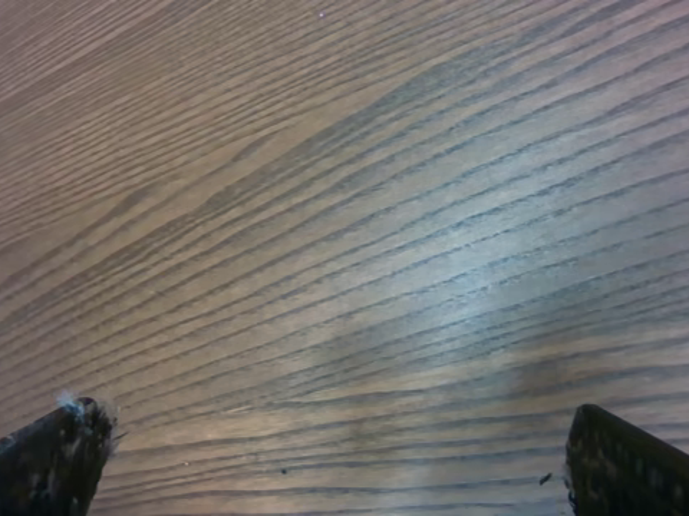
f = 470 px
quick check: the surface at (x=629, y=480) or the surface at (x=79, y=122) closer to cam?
the surface at (x=629, y=480)
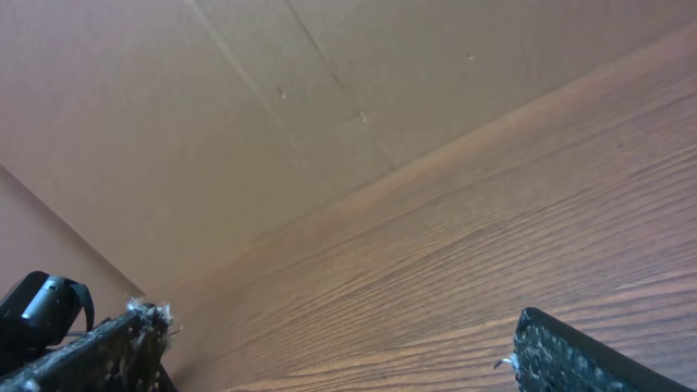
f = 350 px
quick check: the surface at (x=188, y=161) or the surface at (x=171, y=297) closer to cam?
the surface at (x=188, y=161)
